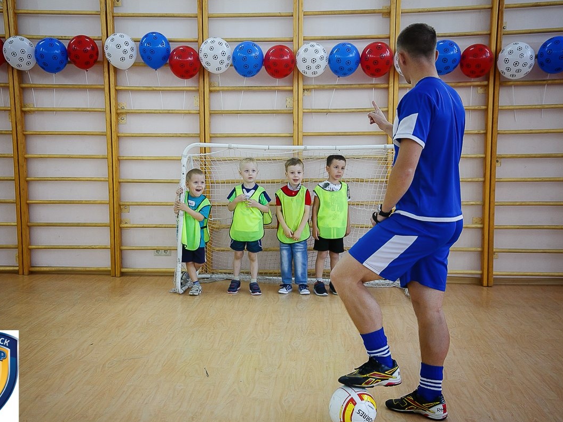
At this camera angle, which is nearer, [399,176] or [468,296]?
[399,176]

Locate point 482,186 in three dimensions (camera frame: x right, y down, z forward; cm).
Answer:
(207, -25, 466)

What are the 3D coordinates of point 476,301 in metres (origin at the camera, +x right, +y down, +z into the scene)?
(1.75, 0.81, 4.04)

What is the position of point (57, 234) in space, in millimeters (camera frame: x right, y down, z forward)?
(-2492, 262, 4894)

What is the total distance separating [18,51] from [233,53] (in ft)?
6.85

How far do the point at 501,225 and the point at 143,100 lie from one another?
156 inches

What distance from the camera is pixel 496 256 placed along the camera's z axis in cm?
473

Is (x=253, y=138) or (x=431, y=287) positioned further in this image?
(x=253, y=138)

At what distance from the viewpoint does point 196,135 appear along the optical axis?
474cm

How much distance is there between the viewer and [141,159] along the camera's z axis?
188 inches

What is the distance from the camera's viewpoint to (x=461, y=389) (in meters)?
2.33

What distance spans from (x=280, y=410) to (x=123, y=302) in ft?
7.35

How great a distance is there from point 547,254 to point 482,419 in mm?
3278

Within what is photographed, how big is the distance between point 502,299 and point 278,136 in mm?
2672

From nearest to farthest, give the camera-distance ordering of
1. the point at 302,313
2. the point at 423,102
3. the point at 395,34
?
the point at 423,102
the point at 302,313
the point at 395,34

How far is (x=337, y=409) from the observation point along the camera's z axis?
188cm

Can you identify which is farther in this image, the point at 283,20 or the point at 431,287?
the point at 283,20

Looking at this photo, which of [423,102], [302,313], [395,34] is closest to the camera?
[423,102]

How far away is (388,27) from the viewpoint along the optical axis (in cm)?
465

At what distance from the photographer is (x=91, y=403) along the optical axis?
2.13m

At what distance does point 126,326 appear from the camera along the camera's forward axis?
10.7 ft

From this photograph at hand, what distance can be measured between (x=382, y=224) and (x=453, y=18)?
3597 mm

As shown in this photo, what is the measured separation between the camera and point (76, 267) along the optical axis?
16.1 feet
